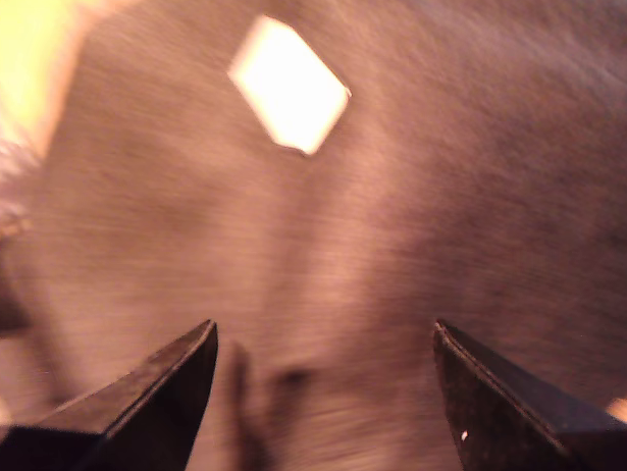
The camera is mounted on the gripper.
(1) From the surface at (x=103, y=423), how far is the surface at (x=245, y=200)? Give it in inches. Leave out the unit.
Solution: 4.5
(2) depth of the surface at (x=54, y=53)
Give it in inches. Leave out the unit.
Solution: 7.8
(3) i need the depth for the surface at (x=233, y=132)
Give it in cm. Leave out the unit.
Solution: 18.8
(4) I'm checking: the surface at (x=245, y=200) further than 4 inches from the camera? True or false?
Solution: true
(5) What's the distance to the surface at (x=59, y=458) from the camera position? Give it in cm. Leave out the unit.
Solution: 6.5
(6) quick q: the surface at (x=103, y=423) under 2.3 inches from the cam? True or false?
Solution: false
